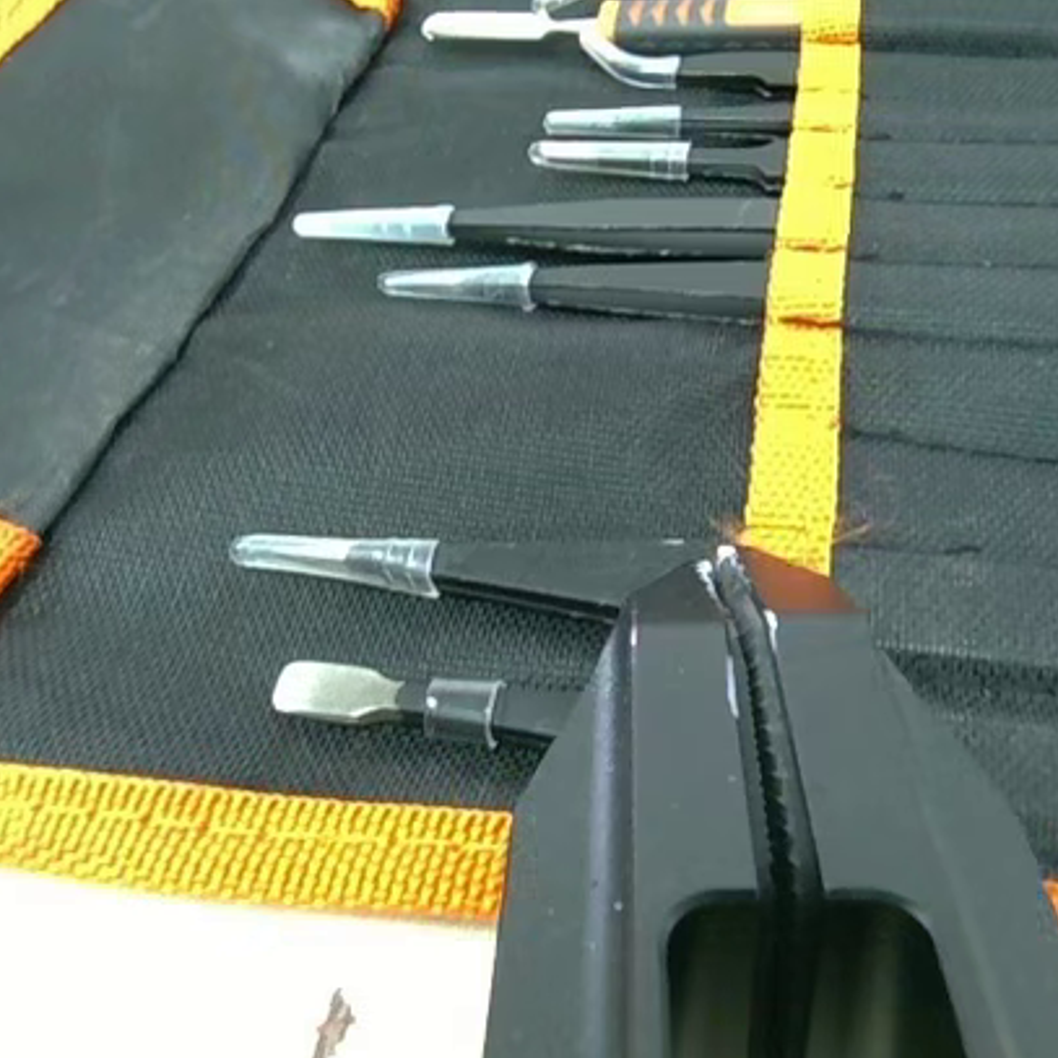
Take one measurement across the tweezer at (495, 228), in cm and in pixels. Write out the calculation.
Physical span ≈ 7.8 cm
Edge pixels: (295, 228), (773, 228)
Apparent span = 773 - 295 = 478 px
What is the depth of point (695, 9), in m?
0.194
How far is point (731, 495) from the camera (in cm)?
12.3
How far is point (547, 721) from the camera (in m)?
0.106
